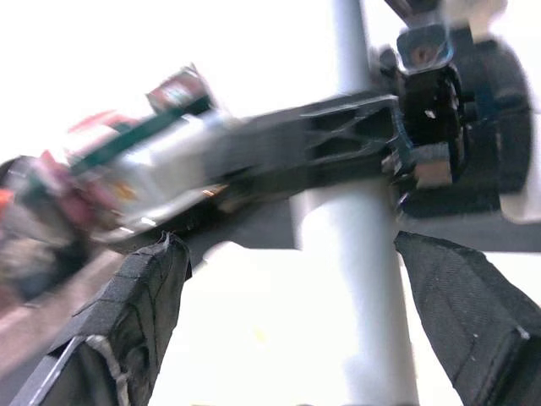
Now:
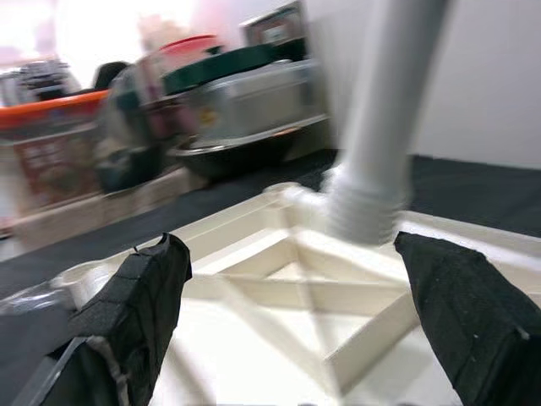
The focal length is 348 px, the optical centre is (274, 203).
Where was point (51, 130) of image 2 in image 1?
out of view
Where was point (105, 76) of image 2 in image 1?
[0, 173]
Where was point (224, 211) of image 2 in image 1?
hidden
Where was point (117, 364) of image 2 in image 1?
on the gripper
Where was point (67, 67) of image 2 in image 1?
out of view
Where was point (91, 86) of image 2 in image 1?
out of view
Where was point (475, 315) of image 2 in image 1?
on the gripper
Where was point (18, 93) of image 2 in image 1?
out of view
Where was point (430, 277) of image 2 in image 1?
on the gripper
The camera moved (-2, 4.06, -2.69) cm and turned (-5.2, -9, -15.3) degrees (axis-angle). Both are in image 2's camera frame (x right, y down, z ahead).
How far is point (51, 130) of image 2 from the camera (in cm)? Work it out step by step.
Match in image 1: out of view, so can't triangulate
Depth by eye: about 90.9 cm
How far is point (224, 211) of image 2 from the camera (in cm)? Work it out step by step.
Match in image 1: hidden, so can't triangulate
Depth by eye: about 51.6 cm
